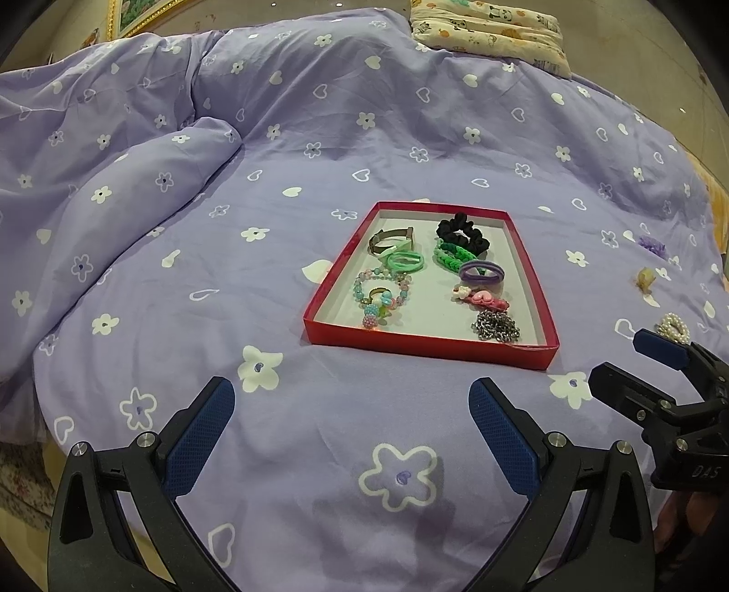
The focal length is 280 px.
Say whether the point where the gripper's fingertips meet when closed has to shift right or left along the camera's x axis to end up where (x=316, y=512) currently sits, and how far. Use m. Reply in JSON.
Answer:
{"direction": "left", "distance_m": 0.020}

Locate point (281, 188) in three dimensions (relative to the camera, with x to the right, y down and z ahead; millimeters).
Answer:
(-143, -226, 528)

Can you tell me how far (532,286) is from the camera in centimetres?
25.0

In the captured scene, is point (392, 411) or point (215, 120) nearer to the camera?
point (392, 411)

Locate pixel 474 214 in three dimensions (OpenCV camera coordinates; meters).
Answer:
(0.193, -0.135, 0.402)

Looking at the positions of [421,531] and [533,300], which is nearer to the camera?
[421,531]

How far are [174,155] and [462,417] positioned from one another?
26.56 inches

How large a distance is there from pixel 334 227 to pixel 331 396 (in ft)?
0.912

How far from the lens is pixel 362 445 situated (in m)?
0.149

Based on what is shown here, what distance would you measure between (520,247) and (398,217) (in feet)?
0.671

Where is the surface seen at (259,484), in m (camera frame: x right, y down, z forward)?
(-0.061, 0.121, 0.148)

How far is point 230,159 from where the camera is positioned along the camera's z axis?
0.635m

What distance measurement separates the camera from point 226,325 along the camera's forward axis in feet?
0.836

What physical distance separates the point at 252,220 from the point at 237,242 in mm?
70

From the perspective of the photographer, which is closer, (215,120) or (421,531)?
(421,531)

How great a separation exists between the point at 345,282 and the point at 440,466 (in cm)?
21.7

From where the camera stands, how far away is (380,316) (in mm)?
265

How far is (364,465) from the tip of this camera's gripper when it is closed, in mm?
58

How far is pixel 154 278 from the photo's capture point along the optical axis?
33.0 cm

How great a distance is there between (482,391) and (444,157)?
1.931 ft

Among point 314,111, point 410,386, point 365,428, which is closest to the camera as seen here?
point 365,428

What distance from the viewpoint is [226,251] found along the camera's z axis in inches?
14.75

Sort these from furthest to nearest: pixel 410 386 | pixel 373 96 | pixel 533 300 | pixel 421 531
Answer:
pixel 373 96 → pixel 533 300 → pixel 410 386 → pixel 421 531

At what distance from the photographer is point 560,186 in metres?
0.478

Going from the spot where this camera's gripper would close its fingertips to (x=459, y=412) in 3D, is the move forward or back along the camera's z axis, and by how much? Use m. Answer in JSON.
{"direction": "forward", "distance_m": 0.030}

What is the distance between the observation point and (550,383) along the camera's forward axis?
160 mm

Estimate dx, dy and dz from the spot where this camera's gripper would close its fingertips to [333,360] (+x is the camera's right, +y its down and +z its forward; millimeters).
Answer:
(-14, 13, 87)
